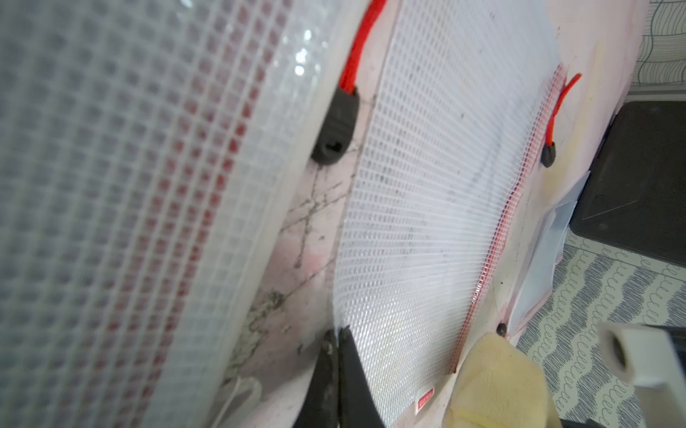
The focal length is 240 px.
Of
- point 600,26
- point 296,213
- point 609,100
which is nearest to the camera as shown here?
point 296,213

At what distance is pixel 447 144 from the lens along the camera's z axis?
0.103 meters

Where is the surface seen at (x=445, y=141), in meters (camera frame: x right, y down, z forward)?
(0.045, -0.027, 0.101)

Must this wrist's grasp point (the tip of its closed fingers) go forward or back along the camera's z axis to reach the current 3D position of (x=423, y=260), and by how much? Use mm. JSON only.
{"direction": "forward", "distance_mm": 24}

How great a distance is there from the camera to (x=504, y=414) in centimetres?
14.2

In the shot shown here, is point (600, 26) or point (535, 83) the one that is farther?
point (600, 26)

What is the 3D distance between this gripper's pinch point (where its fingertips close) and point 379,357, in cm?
3.6

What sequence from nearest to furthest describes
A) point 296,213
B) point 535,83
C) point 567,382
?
1. point 296,213
2. point 535,83
3. point 567,382

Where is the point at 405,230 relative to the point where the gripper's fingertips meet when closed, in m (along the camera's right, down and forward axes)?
(0.028, -0.042, 0.006)

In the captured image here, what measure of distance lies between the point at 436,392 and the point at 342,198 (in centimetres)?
20.8

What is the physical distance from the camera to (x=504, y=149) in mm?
143

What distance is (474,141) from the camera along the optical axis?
11.8cm

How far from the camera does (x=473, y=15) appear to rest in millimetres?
90

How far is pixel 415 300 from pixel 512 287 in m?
0.224

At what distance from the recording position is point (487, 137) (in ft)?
0.410

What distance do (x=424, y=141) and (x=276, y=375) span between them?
3.71 inches

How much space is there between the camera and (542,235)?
0.307 m

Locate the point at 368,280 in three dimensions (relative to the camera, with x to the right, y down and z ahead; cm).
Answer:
(1.2, 2.7, 9.7)

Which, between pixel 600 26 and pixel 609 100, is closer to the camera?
pixel 600 26

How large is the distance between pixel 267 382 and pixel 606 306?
0.705 m

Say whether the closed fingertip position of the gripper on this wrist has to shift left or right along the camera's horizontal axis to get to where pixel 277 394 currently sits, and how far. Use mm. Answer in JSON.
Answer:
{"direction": "left", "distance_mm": 21}

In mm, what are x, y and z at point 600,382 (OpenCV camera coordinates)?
(503, 311, 458)

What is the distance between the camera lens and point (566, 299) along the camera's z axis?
0.523 meters

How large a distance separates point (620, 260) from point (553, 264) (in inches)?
7.14

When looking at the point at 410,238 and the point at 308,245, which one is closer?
the point at 308,245

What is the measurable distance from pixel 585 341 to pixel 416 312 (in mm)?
615

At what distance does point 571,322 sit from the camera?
0.507 meters
